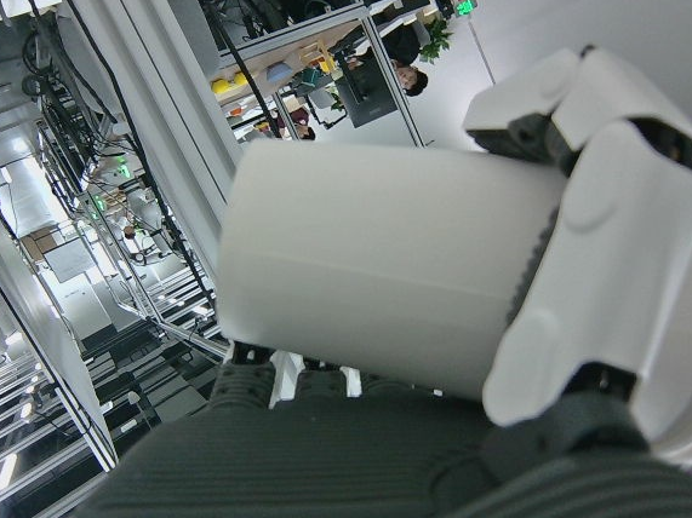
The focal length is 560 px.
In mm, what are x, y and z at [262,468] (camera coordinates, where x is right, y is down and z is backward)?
(-14, 35, -94)

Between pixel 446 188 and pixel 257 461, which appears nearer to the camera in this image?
pixel 257 461

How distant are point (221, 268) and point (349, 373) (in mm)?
53

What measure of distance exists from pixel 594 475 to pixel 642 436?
0.011 m

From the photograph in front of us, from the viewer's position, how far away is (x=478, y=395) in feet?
0.423

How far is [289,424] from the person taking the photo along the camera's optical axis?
0.108 meters

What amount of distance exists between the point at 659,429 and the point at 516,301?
1.35 inches

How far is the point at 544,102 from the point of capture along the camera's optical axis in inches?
4.13

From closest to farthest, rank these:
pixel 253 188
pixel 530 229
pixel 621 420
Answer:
1. pixel 621 420
2. pixel 530 229
3. pixel 253 188

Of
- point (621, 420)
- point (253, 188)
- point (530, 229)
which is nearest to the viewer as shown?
point (621, 420)

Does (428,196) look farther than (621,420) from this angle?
Yes

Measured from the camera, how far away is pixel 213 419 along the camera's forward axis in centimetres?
11.0

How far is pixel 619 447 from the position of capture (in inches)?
3.12

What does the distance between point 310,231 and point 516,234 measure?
44 mm

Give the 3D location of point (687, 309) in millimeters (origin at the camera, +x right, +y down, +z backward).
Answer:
(62, 9, -104)

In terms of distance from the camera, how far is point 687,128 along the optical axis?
86 millimetres

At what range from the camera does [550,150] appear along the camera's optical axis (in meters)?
0.103

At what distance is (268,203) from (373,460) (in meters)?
0.062

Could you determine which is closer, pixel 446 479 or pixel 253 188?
pixel 446 479

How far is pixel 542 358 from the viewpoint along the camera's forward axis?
0.088m

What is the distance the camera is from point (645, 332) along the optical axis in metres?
0.084

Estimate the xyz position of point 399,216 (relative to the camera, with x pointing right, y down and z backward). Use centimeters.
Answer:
(1.1, -0.9, -12.1)

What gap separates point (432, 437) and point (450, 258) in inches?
1.40
